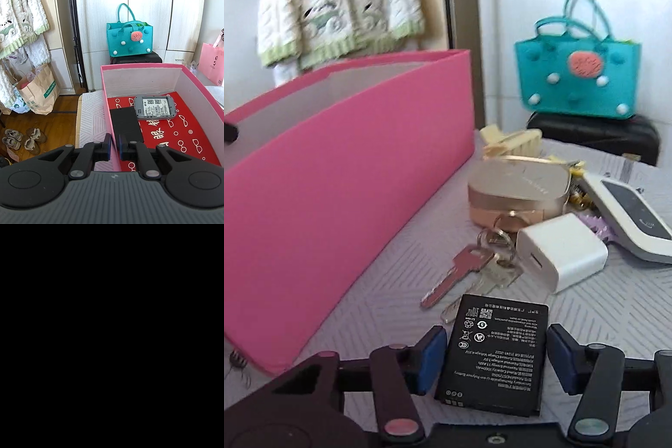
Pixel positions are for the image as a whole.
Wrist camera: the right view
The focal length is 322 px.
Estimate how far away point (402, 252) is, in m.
0.221
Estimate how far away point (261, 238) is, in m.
0.120
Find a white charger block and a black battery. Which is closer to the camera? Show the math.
White charger block: pixel (564, 252), depth: about 18.5 cm
Black battery: pixel (494, 359), depth: about 12.4 cm
Depths: 12.4 < 18.5
Answer: black battery
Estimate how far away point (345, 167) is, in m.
0.161
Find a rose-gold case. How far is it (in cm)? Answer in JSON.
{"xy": [521, 193], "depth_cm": 21.4}
